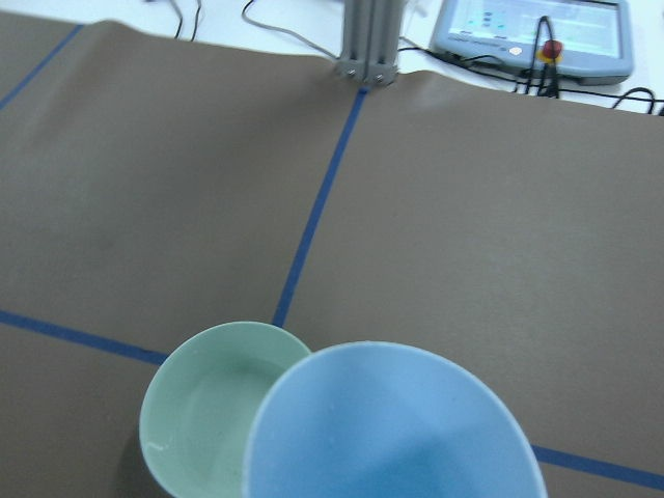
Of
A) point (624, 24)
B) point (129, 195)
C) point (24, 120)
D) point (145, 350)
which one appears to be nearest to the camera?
point (145, 350)

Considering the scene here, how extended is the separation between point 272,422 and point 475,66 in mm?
709

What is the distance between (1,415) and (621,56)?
2.869ft

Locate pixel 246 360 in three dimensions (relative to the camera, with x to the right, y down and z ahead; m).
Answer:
(-0.064, 0.085, 0.360)

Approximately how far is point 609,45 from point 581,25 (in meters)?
0.06

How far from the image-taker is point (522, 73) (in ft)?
2.34

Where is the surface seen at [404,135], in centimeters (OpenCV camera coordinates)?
(7.8, -12.1, 51.8)

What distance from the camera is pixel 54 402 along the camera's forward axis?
358 millimetres

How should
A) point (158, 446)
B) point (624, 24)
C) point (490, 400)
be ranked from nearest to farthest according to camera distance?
point (490, 400), point (158, 446), point (624, 24)

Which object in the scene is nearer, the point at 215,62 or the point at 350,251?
the point at 350,251

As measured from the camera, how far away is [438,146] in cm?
50.8

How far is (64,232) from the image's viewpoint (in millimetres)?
449

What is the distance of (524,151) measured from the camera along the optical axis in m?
0.50

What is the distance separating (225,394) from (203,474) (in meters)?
0.06

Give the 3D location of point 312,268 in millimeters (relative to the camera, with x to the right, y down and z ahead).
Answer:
(-17, 19, 424)

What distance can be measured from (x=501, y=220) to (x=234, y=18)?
588 millimetres

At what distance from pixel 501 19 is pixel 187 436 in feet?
2.52

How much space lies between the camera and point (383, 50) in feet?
1.77

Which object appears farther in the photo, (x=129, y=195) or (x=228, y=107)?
(x=228, y=107)

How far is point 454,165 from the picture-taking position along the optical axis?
49.2 centimetres

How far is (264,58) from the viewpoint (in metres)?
0.60

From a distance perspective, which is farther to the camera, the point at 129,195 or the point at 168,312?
the point at 129,195

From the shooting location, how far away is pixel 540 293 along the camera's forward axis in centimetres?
40.6
